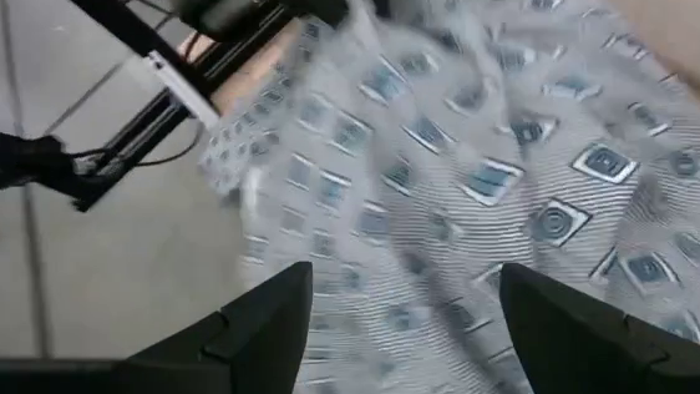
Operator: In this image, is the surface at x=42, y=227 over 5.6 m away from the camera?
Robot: No.
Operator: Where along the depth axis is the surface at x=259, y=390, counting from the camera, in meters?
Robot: Approximately 0.071 m.
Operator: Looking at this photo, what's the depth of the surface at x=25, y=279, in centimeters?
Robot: I'd say 225.5 cm.
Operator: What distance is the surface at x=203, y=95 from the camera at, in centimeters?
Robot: The camera is 64.6 cm from the surface at x=203, y=95.
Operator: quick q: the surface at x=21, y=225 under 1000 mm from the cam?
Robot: No.
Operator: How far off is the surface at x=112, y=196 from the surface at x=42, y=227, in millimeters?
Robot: roughly 562 mm
